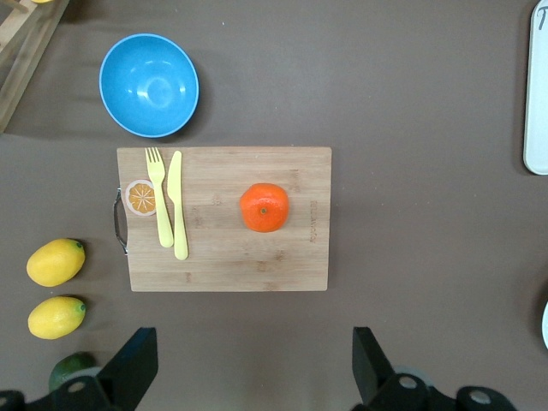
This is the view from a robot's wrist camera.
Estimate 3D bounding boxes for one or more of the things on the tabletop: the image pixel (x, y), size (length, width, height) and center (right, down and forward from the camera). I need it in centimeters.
1. blue bowl: [149, 86]; [13.0, 12.9, 5.0]; [-17.1, -16.6, 47.5] cm
2. yellow lemon: [58, 260]; [7.5, 6.1, 5.5]; [-33.1, 8.4, 51.9] cm
3. yellow lemon: [56, 317]; [7.3, 5.9, 5.4]; [-34.4, 17.4, 53.6] cm

